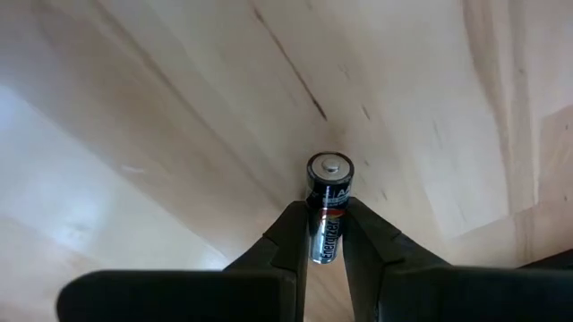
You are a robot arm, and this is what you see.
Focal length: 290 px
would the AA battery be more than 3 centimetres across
No.
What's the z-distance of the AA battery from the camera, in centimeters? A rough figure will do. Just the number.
9
